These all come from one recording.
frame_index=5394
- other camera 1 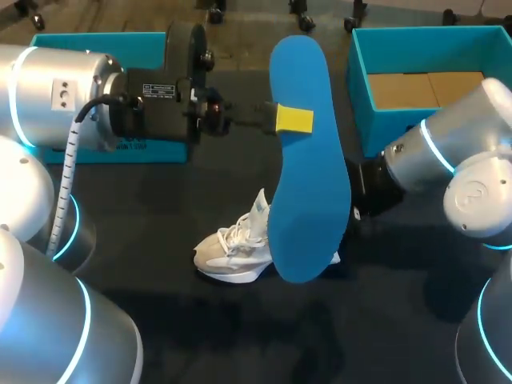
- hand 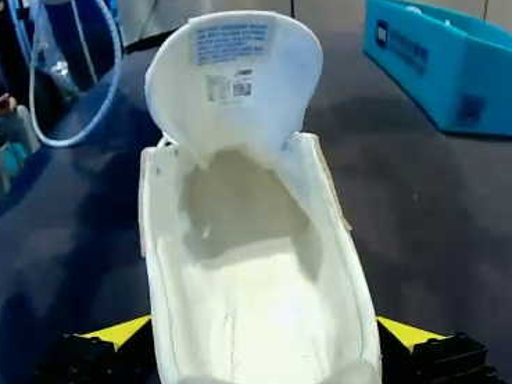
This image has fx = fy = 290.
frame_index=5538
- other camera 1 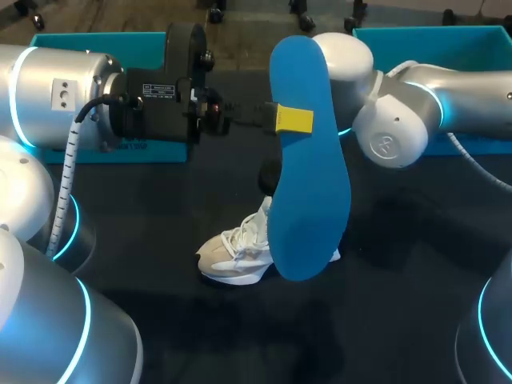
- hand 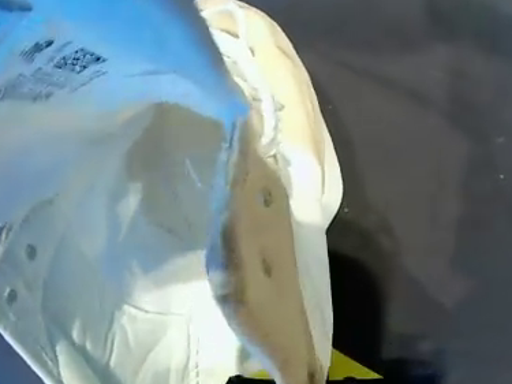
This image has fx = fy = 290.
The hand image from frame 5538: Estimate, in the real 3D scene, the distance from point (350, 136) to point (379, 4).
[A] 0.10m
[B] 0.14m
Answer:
[B]
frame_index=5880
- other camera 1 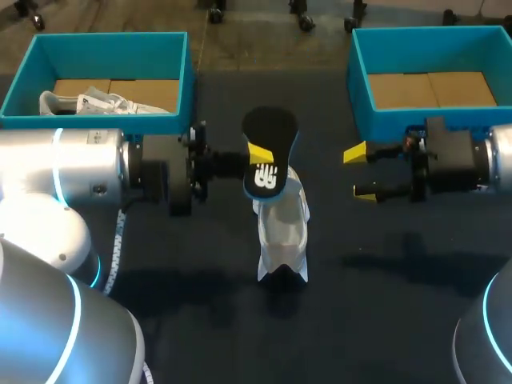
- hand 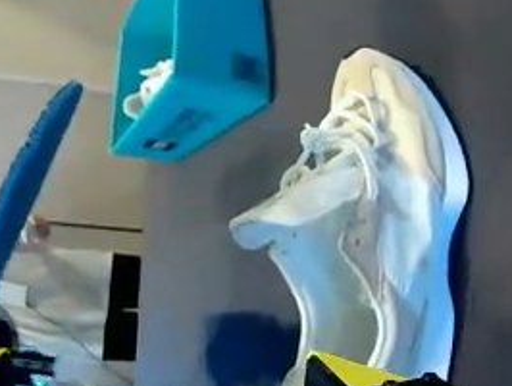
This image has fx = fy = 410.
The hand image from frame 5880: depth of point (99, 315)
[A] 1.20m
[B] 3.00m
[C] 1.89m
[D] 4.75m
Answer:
[A]
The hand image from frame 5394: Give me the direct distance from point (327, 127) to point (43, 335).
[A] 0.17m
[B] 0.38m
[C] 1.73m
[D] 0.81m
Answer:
[B]
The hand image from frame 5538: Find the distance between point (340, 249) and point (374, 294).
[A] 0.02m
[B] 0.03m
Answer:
[B]
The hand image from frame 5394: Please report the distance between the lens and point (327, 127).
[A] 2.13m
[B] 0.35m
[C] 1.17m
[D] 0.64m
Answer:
[B]
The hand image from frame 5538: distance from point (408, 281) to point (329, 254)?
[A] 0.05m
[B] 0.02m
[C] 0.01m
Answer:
[A]
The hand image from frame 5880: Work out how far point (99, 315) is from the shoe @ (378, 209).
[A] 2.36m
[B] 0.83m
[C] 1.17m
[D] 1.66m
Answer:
[C]
